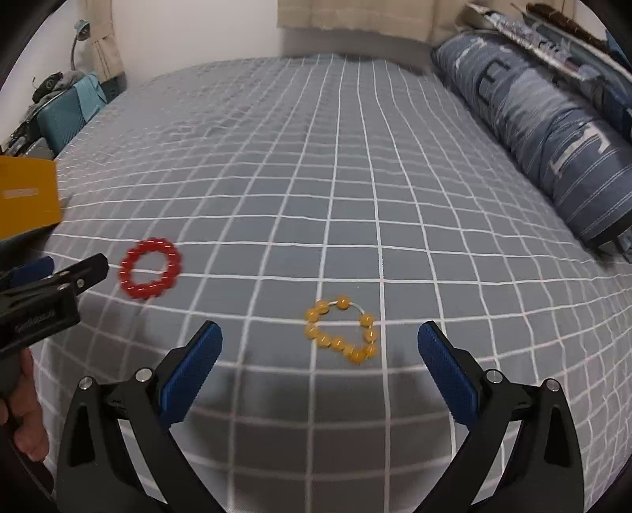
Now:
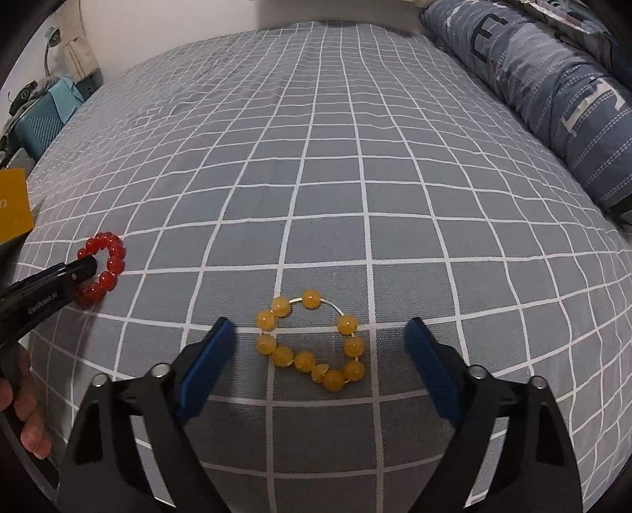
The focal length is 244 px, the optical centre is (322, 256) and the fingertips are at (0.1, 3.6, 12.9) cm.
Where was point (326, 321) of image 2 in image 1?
[352, 318]
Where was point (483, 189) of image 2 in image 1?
[469, 229]
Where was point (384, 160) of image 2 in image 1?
[393, 204]
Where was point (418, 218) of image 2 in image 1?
[416, 251]
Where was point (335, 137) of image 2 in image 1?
[355, 180]
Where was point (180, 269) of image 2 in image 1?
[239, 276]
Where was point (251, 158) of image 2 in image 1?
[289, 193]
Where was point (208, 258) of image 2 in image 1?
[264, 270]
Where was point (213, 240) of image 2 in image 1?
[266, 257]
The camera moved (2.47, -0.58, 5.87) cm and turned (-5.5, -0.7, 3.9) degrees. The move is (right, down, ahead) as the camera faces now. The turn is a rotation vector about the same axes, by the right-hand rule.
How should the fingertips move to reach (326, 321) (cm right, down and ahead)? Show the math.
In image 1: (352, 318)
Lens distortion: small
With the camera's turn undone = (352, 318) rotated by (5.5, 0.7, -3.9) degrees = (358, 291)
Shift in x = 358 - 326 = 32 px
Pixels from centre = 358 - 322 = 36 px
Depth = (focal length * move right - pixels from centre * move ahead) / shift = (244 * 2.47 - 36 * 5.87) / 32 = (602.68 - 211.32) / 32 = 391.36 / 32 = 12.2 cm
Right of the camera = (x - centre x) * depth / focal length = (326 - 322) * 12.2 / 244 = 0.2 cm
Down from the camera = (y - centre y) * depth / focal length = (321 - 256) * 12.2 / 244 = 3.2 cm
From the fingertips = (right, down, depth) - fingertips = (0.2, 3.2, 12.2) - (0.1, 3.6, 12.9) = (0.1, -0.4, -0.7) cm
Between the fingers? yes
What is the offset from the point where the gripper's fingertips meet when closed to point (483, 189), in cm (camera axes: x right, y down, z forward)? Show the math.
In image 1: (469, 229)
Lens distortion: too large to triangulate
Depth ≈ 17.8 cm
Right of the camera ≈ 14.4 cm
Down from the camera ≈ -6.1 cm
From the fingertips = (right, down, depth) - fingertips = (14.4, -6.1, 17.8) - (0.1, 3.6, 12.9) = (14.3, -9.7, 4.9) cm
Between the fingers? no
